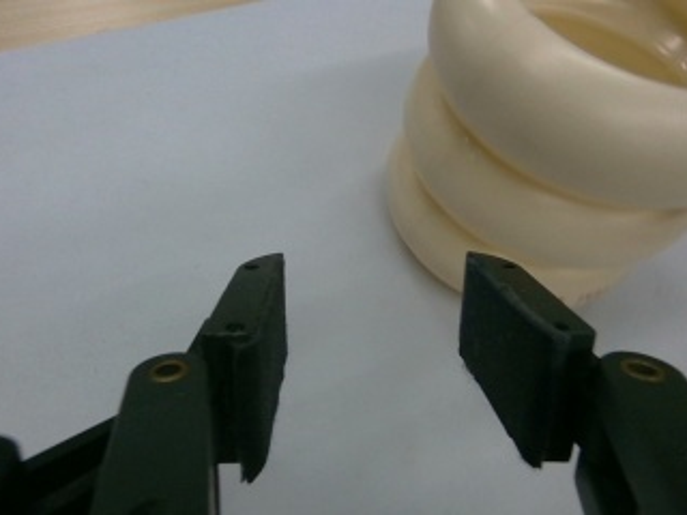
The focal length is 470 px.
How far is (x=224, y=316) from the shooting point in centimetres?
7.7

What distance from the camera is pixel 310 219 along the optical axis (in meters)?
0.192

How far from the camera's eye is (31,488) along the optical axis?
5.8cm

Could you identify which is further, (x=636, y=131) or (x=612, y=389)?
(x=636, y=131)

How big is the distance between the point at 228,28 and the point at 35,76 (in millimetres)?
99

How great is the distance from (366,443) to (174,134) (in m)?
0.154

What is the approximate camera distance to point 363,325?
171mm

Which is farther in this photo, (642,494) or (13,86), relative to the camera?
(13,86)

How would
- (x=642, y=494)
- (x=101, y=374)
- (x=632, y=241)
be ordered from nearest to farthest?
(x=642, y=494)
(x=632, y=241)
(x=101, y=374)

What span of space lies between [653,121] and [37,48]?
26.5cm

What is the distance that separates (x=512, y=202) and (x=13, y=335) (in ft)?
0.538

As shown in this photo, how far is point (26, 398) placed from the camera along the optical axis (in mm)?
143

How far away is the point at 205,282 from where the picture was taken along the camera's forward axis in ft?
0.564

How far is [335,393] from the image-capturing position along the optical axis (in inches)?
6.15

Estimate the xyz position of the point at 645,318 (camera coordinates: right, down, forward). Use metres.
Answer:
(0.120, 0.024, 0.186)

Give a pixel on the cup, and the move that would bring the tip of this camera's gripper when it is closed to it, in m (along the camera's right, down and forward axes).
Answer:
(578, 138), offset (0.045, -0.034, -0.005)

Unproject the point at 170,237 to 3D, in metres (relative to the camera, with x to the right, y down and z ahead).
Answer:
(-0.068, -0.008, 0.180)

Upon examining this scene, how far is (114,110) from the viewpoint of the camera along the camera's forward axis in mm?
211
